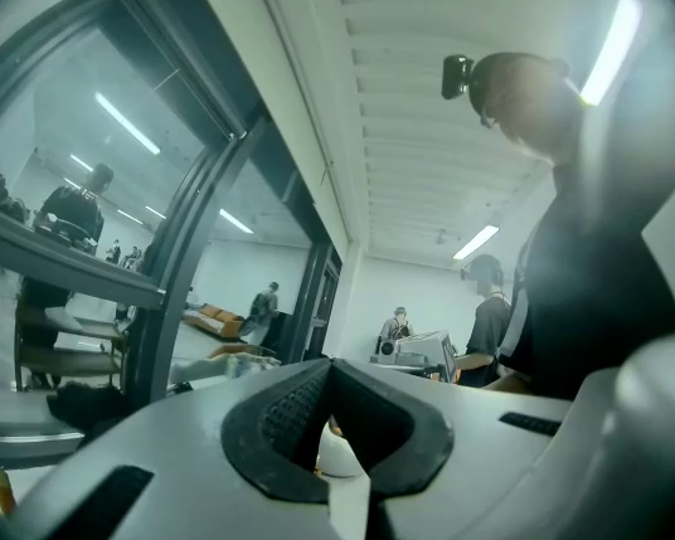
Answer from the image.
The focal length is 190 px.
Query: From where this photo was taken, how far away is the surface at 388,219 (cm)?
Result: 304.8 cm.
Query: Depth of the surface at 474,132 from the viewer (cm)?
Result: 128.6 cm.
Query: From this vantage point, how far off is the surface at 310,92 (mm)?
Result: 1050 mm.
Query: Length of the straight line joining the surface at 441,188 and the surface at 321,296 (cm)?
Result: 217.8 cm.
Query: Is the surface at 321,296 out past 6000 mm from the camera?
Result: No.
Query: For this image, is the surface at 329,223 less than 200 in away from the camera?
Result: Yes.
